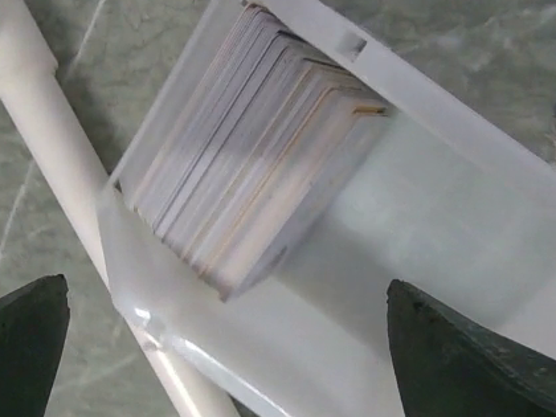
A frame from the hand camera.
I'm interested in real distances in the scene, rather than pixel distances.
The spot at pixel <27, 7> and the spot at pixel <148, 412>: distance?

21.3 centimetres.

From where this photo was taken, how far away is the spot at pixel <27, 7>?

25.8 centimetres.

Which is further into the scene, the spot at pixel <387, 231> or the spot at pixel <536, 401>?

The spot at pixel <387, 231>.

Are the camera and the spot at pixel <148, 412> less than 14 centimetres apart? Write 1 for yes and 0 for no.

0

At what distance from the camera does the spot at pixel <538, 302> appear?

24.2 centimetres.

